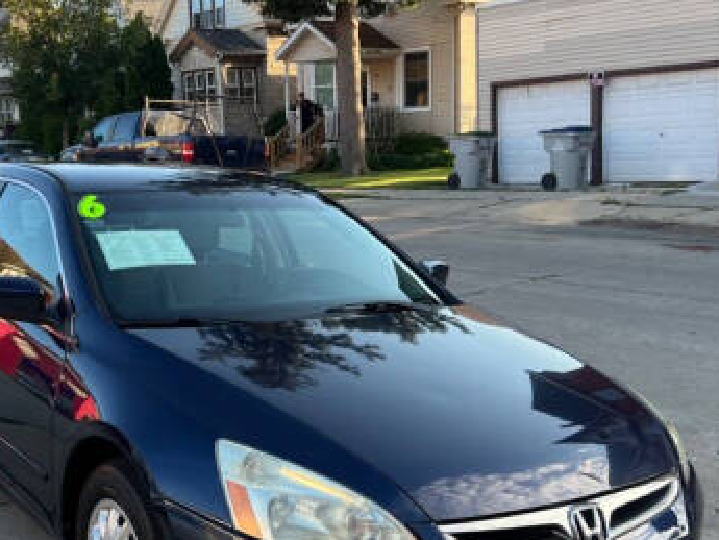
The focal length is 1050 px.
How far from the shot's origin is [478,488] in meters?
2.74

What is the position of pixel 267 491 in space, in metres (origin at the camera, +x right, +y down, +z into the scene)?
(-0.24, 0.58, 2.70)

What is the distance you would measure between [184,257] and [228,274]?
178 mm

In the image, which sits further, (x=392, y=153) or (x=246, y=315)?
(x=392, y=153)

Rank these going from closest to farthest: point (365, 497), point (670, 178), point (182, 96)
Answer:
point (365, 497) < point (670, 178) < point (182, 96)

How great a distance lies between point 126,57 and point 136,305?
3302cm

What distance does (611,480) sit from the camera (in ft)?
9.72

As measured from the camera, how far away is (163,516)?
2.83m

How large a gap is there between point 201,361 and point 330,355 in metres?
0.44

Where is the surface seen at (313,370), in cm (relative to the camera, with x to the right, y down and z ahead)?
(-14, 31, 327)

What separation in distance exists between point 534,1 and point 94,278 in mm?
21338

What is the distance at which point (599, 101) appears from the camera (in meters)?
22.7

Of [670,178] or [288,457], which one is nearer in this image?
[288,457]

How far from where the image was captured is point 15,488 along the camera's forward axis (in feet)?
12.7

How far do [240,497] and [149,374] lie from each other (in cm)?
64

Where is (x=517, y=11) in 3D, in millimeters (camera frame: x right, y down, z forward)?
(3458, -5671, 24013)

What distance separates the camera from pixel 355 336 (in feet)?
12.0

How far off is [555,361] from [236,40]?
34129mm

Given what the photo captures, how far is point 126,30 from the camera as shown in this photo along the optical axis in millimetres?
35377

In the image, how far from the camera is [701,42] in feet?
69.3

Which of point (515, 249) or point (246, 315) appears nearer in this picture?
point (246, 315)

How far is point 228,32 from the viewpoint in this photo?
123ft

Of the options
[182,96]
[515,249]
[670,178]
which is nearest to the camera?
[515,249]
